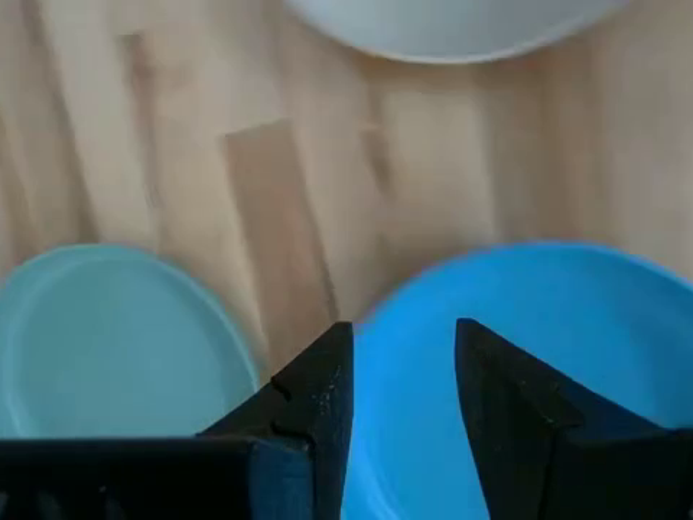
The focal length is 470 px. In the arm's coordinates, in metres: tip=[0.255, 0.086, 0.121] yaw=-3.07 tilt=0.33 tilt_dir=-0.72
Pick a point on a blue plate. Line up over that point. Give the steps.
Blue plate: at (113, 358)
Spot straight below the gripper: (441, 275)
Gap right in the picture: about -0.197 m
Gap up in the picture: about -0.061 m
Picture right, in the arm's axes = (cos(yaw), sin(yaw)) = (cos(-3.07), sin(-3.07)) = (-0.997, -0.072)
Picture up, in the arm's axes = (-sin(yaw), cos(yaw)) = (0.072, -0.997)
Move = gap right * picture right + gap up * picture up = -0.197 * (-0.997, -0.072) + (-0.061) * (0.072, -0.997) = (0.192, 0.075) m
Target = tip + move = (0.255, 0.086) + (0.192, 0.075) = (0.447, 0.161) m
Length of the move = sqrt(0.192^2 + 0.075^2) = 0.206 m
Already lined up (within 0.02 m)? 0.206 >= 0.02, so no
